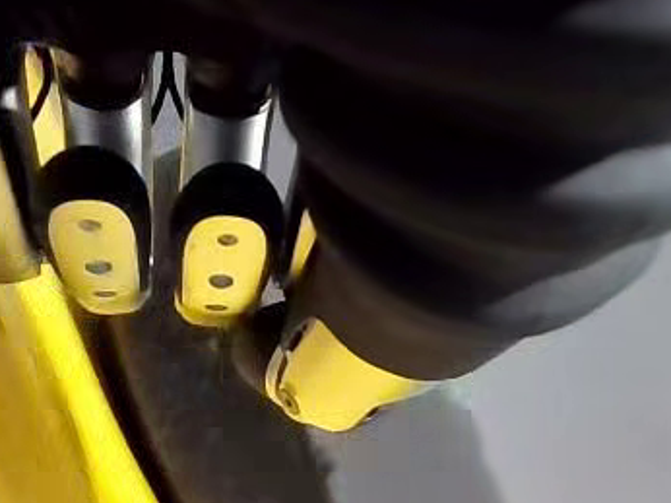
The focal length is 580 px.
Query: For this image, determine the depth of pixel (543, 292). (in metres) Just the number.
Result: 0.070
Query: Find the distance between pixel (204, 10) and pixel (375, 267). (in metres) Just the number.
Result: 0.035
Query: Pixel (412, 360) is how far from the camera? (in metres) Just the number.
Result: 0.086
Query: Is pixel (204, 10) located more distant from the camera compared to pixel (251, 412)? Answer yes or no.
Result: No
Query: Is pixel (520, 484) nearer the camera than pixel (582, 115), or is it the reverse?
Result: pixel (582, 115)
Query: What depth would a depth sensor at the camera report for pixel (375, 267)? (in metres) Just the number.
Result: 0.072
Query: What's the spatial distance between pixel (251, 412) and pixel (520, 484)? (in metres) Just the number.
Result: 0.579
